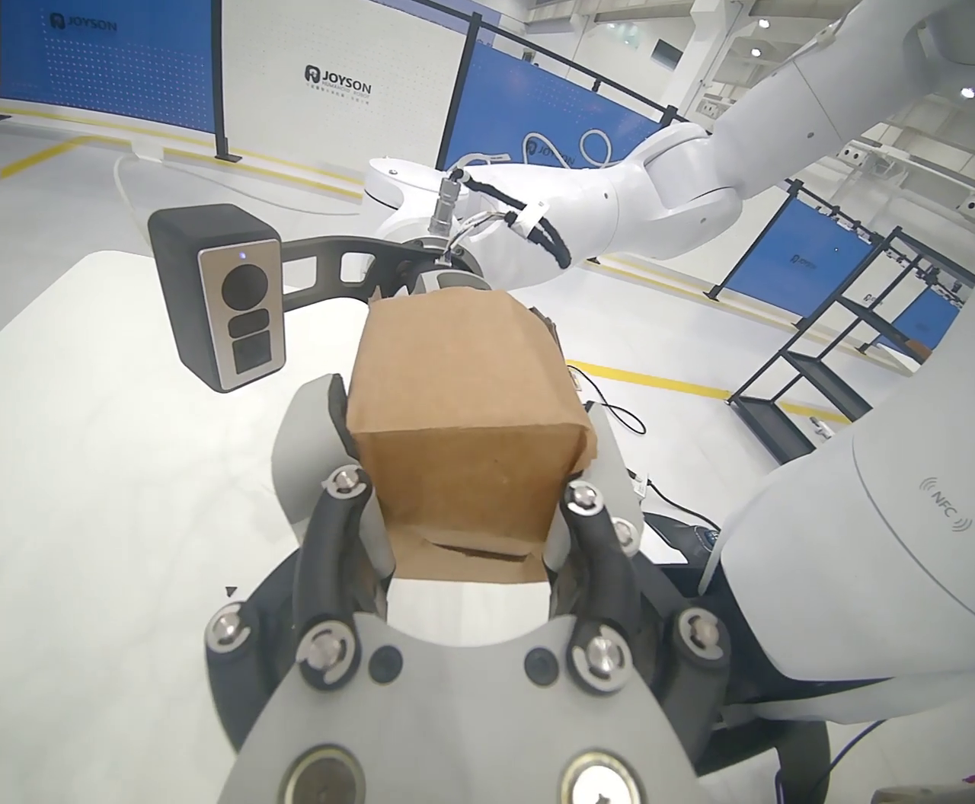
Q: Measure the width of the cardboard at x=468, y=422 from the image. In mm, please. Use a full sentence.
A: Width-wise, the cardboard at x=468, y=422 comes in at 65 millimetres.
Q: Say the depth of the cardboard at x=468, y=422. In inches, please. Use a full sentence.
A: Along the camera's viewing axis, the cardboard at x=468, y=422 is 3.8 inches out.
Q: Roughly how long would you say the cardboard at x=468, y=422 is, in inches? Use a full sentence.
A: In the real world, the longest dimension of the cardboard at x=468, y=422 is about 4.0 inches.
